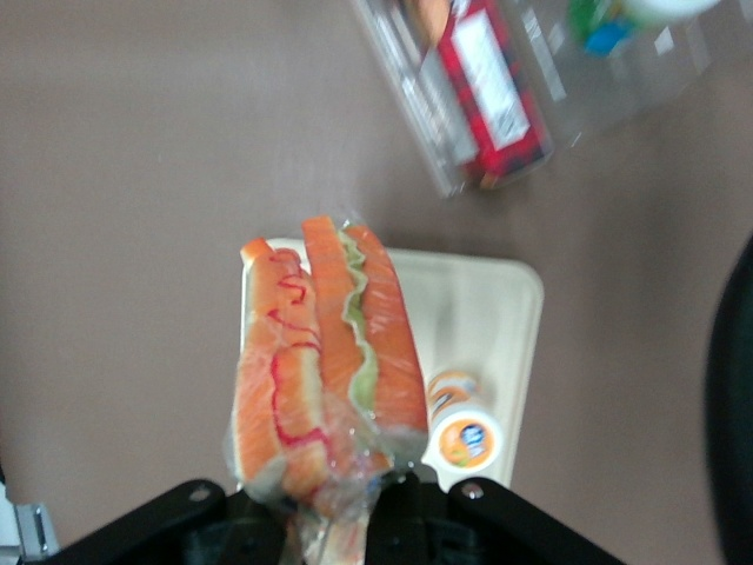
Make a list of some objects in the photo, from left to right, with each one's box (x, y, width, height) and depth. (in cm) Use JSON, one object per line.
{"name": "clear plastic bin", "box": [352, 0, 401, 197], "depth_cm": 36.2}
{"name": "white plastic tray", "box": [388, 250, 156, 236], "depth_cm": 41.3}
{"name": "small white bottle", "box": [424, 371, 81, 119], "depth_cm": 35.0}
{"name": "red plaid box", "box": [437, 0, 114, 186], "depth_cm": 26.5}

